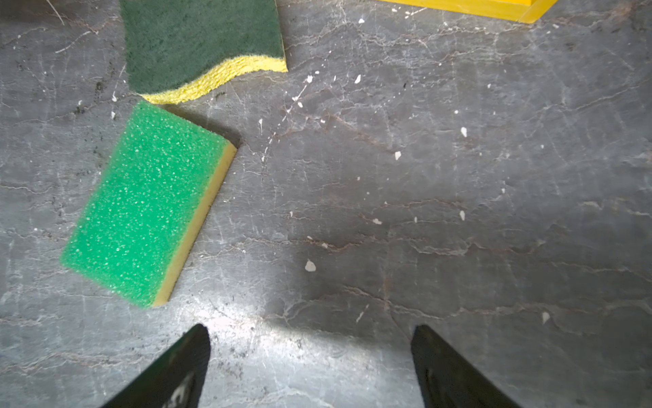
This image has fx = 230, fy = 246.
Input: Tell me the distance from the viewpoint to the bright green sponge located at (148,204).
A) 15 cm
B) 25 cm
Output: A)
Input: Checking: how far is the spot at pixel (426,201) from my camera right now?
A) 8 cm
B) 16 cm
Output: B)
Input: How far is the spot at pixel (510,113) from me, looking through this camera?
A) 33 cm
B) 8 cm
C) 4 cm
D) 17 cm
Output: D)
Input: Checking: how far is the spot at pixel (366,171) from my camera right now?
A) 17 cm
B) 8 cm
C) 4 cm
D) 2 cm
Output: A)
